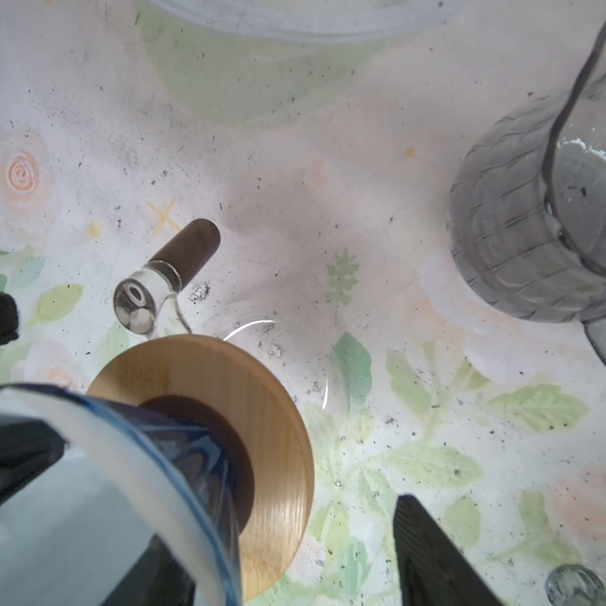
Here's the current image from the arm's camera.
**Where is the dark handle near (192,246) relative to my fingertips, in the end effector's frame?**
left 55mm; up 38mm; forward 118mm

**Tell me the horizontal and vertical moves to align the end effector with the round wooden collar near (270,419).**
left 9mm; up 5mm

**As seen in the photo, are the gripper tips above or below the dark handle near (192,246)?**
below

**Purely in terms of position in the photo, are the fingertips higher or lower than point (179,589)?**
higher

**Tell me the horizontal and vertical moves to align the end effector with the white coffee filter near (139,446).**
left 32mm; up 35mm

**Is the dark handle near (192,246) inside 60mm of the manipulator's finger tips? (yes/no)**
no

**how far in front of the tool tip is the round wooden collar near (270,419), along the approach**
approx. 30mm

